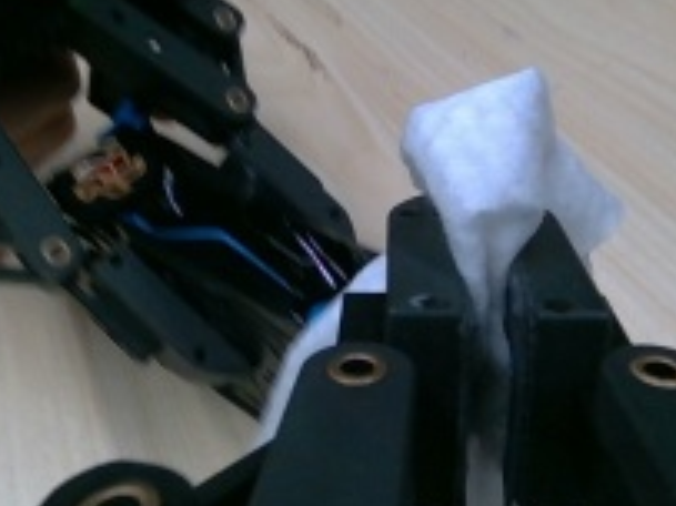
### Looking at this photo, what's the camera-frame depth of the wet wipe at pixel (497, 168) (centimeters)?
It's about 8.9 centimeters away.

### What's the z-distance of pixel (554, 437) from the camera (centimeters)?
7.6 centimeters or so.

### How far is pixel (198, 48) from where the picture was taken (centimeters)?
That's 18.2 centimeters.

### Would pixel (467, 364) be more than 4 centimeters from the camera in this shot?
yes

